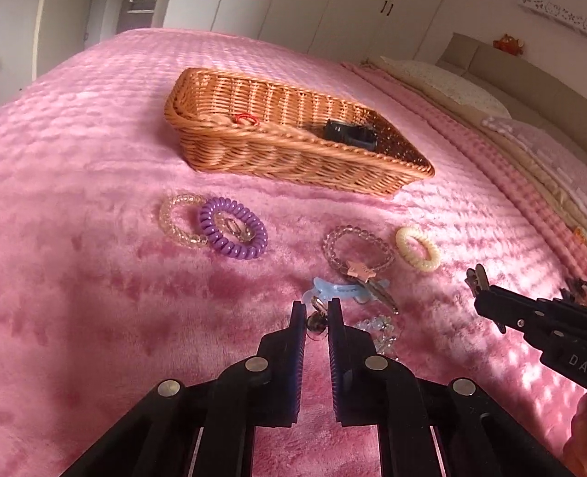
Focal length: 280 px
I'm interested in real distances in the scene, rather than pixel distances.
direct distance the point at 413,171–the point at 393,9: 237 centimetres
estimated depth of the point at 231,151: 23 centimetres
3D distance between the point at 172,296 and the point at 389,199: 27 centimetres
far object the point at 393,9 vs the point at 432,252: the point at 393,9
the point at 231,151 to the point at 432,252 dist: 22 centimetres
the point at 413,171 depth value: 27 centimetres
the point at 311,269 depth (from camera): 21 centimetres
